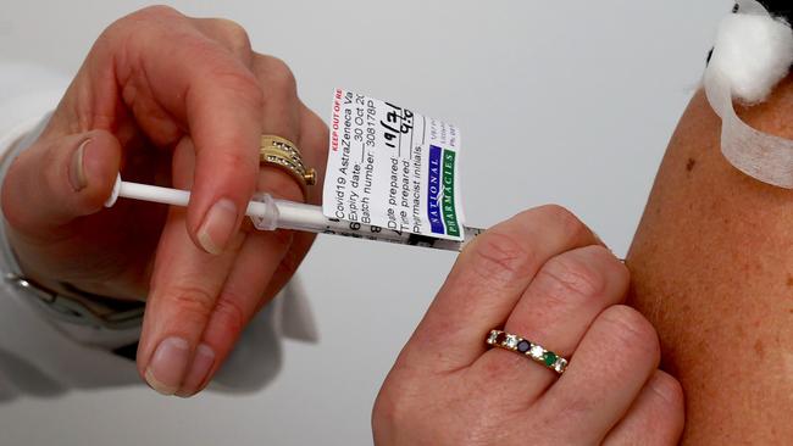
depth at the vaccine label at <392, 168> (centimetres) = 34.1
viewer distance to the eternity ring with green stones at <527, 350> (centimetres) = 31.0
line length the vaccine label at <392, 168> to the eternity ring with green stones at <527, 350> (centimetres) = 5.9
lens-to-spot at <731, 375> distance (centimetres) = 30.4
